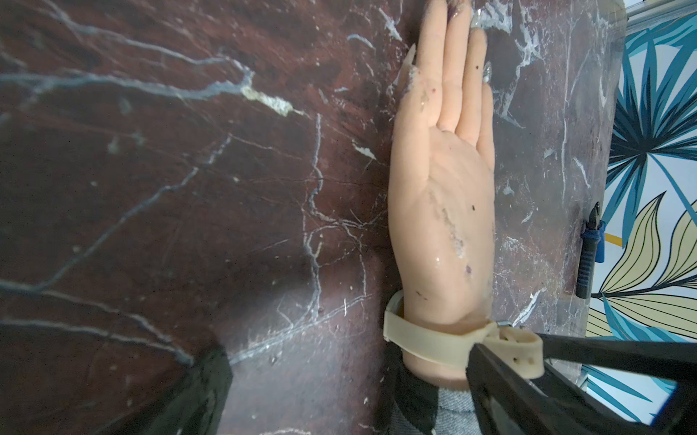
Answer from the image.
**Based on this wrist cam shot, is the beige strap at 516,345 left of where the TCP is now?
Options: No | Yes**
No

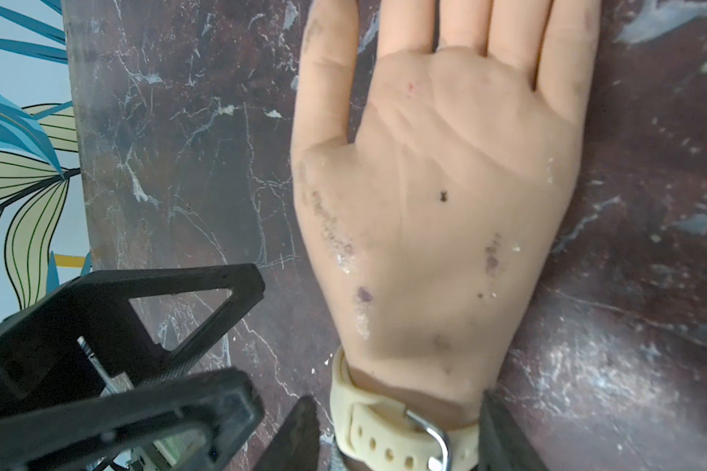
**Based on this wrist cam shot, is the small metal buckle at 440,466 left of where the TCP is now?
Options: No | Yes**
No

